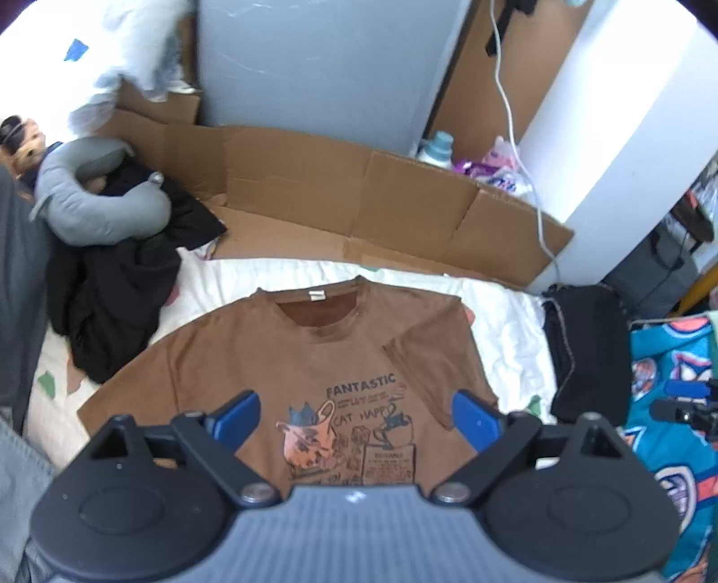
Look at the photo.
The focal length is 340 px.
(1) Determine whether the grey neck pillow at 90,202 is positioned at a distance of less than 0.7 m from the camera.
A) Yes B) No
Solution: A
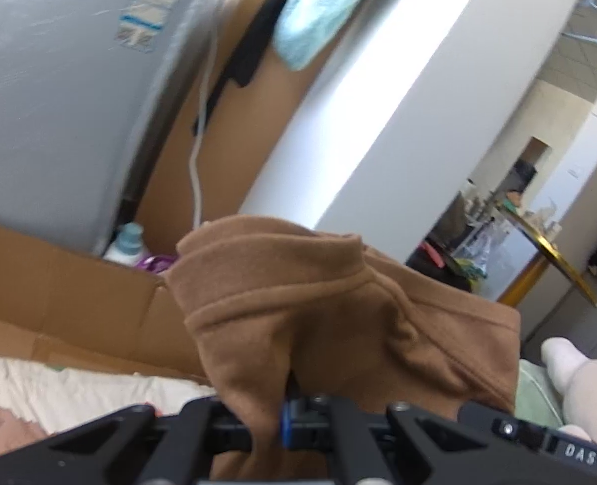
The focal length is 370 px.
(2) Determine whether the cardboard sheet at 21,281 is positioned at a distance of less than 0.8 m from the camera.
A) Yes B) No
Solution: A
